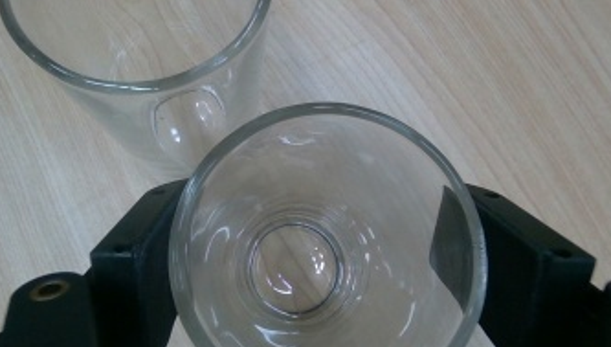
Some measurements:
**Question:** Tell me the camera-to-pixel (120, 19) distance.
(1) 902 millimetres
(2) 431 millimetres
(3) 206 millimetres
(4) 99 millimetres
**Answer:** (3)

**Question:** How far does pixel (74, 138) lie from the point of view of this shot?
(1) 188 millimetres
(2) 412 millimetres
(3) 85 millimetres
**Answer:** (1)

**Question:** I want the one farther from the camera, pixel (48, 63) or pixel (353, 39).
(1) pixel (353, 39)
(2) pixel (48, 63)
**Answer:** (1)

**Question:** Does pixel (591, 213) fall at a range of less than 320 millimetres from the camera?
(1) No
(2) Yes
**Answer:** (2)

